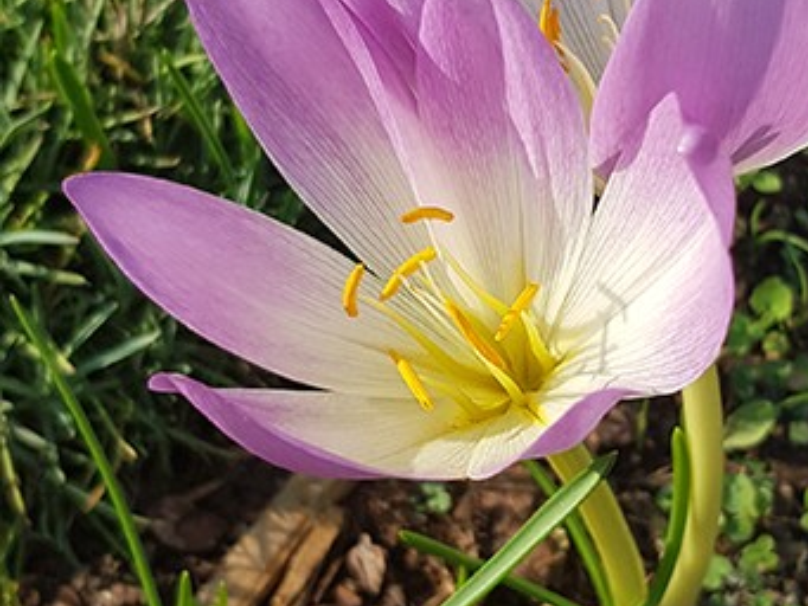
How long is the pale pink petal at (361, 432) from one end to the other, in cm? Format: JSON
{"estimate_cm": 6.9}
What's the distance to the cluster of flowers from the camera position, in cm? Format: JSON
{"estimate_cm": 36.0}
